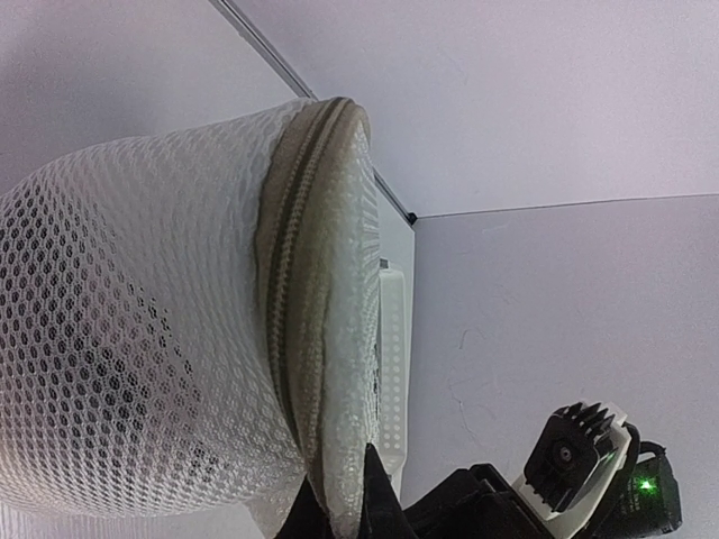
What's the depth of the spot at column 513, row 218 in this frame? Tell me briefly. 33.2 in or so.
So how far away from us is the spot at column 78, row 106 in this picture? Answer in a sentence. It's 8.1 in away.
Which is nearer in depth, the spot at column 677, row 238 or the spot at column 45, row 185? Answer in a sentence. The nearer one is the spot at column 45, row 185.
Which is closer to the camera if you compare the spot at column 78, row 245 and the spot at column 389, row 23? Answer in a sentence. The spot at column 78, row 245 sits closer.
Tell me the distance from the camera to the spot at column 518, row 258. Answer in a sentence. The camera is 32.0 in from the spot at column 518, row 258.
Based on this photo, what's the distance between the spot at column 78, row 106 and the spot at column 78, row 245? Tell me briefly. roughly 7.1 in
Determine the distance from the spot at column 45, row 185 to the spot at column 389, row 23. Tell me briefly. About 17.2 in apart.
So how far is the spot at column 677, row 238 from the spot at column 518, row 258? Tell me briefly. Roughly 15.8 in in a straight line.
